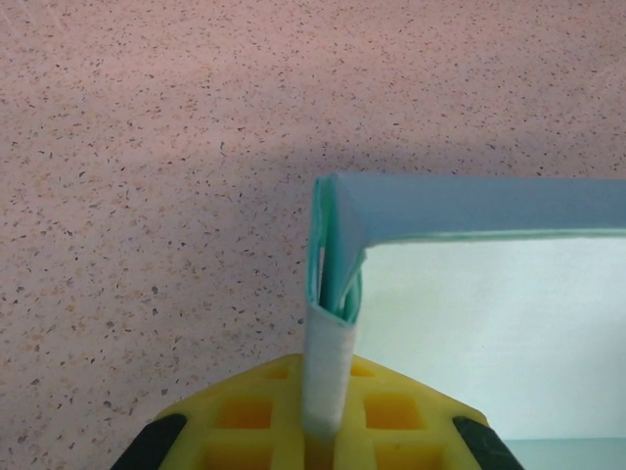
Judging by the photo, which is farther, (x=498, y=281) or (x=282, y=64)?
(x=282, y=64)

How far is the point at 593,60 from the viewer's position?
333 millimetres

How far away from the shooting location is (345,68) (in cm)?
29.6

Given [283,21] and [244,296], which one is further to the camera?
[283,21]

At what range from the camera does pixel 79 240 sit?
21.1 cm

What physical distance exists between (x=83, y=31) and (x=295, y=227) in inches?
9.05

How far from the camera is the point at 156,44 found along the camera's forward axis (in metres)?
0.29

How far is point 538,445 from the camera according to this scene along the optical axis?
0.497 ft

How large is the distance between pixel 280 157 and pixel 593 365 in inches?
7.67

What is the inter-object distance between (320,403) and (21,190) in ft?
0.79

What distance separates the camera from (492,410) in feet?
0.47

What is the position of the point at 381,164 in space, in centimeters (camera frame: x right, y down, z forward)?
(4.6, -4.7, 25.7)

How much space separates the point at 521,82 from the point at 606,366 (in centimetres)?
25.5

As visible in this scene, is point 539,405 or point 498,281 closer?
point 498,281

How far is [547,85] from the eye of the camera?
0.31 m

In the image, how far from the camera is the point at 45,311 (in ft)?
0.63

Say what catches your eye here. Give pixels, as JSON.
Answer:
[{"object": "paper box", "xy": [469, 206]}]

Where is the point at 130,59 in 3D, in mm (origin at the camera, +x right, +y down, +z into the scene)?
(-135, -129, 278)
